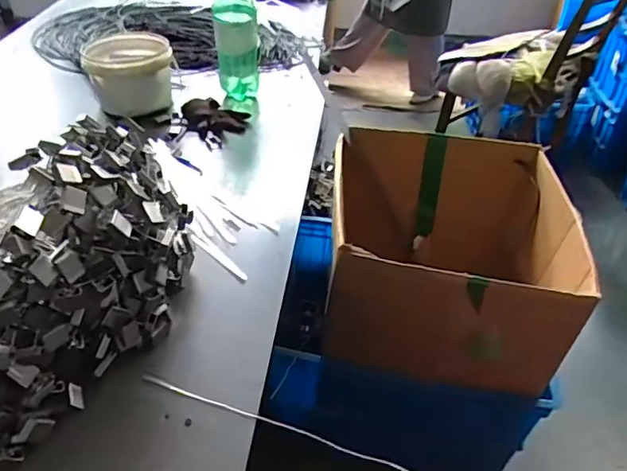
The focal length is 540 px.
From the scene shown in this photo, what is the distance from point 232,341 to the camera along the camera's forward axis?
2.818ft

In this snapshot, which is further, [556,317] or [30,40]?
[30,40]

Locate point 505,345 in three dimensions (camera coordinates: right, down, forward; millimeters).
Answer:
(375, 215, 1051)

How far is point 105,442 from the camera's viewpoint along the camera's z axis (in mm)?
683

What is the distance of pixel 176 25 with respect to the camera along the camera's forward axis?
1.901m

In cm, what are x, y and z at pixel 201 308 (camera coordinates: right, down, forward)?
(-18.3, 11.9, 88.3)

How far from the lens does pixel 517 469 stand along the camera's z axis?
1.491 metres

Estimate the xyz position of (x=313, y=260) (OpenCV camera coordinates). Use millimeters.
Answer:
(-1, 75, 1601)

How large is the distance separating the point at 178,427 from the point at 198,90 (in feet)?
3.639

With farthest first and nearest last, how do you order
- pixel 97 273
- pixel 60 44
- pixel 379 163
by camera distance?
pixel 60 44 > pixel 379 163 > pixel 97 273

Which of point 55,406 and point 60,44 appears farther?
point 60,44

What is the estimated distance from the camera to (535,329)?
1007 millimetres

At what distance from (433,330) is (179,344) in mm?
508

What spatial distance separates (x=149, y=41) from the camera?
1.453 metres

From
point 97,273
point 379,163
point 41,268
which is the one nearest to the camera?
point 41,268

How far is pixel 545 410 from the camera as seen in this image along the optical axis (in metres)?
1.155

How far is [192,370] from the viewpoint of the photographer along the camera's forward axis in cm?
80.7

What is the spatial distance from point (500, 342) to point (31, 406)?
80.7 centimetres

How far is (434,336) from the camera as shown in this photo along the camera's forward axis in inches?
42.80

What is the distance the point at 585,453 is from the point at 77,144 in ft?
5.045

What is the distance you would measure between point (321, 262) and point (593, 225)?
5.272ft

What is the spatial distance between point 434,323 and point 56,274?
2.278ft
